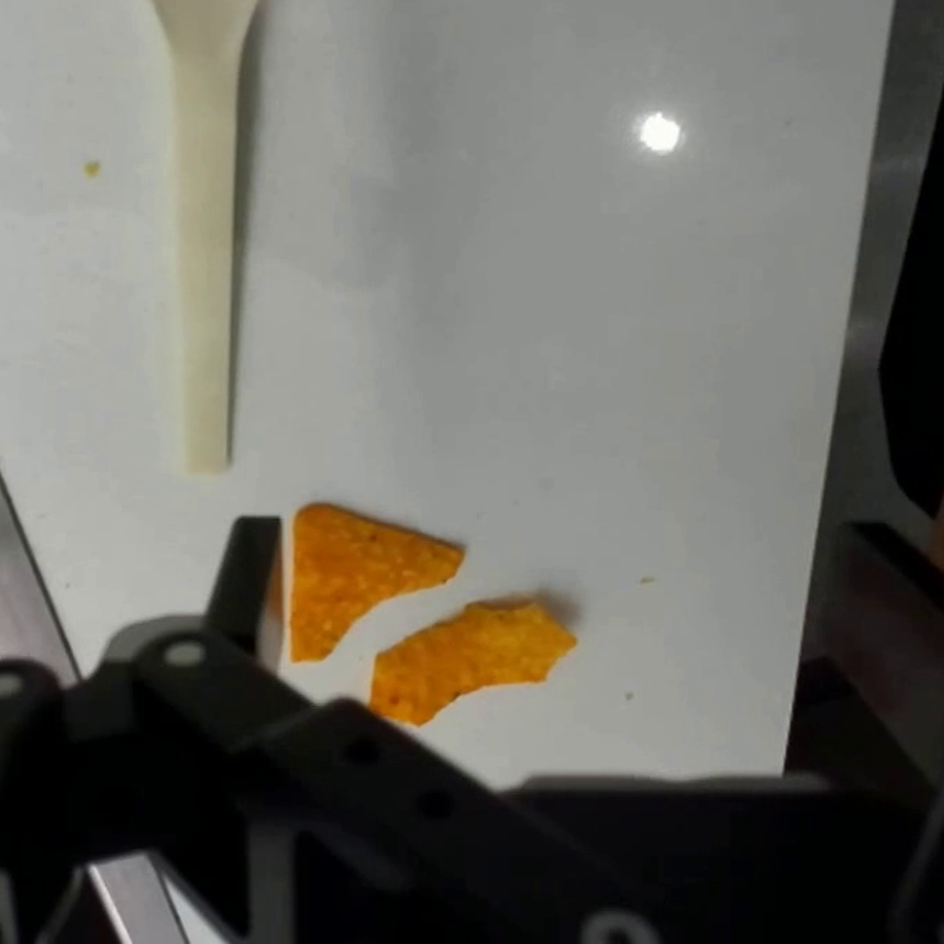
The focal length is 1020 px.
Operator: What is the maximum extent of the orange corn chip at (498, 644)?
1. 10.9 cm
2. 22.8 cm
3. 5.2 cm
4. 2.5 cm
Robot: 3
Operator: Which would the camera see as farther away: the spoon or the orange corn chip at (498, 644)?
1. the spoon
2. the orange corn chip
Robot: 2
